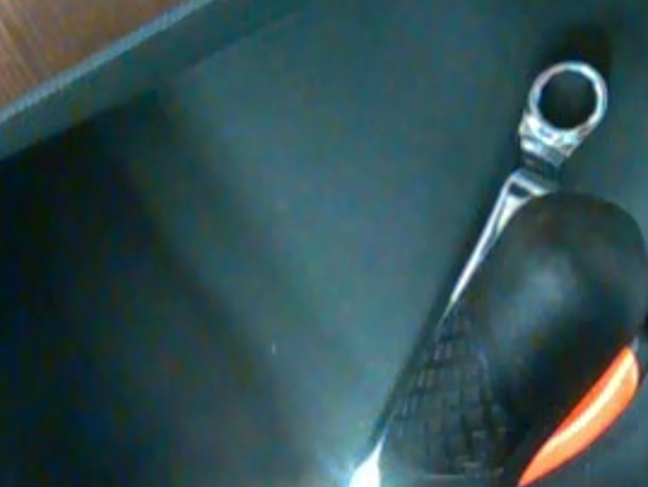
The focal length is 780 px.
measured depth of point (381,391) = 0.213 m
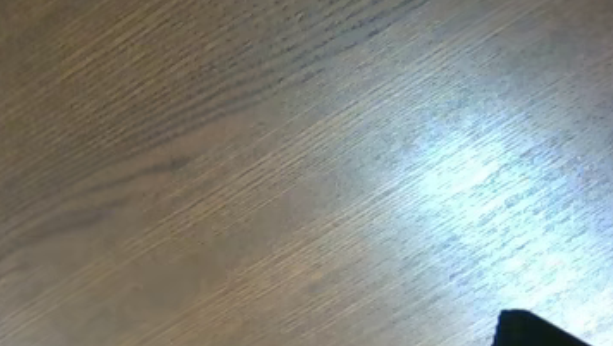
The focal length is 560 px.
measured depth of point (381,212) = 0.304 m
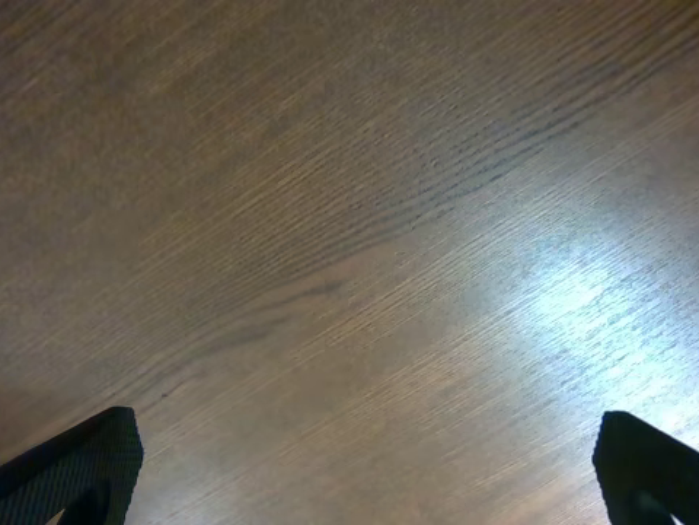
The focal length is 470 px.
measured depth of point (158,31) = 0.222 m
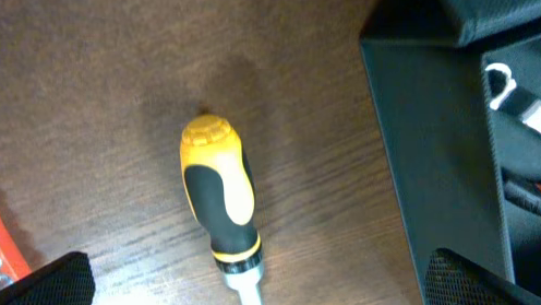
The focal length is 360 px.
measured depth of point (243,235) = 0.161 m
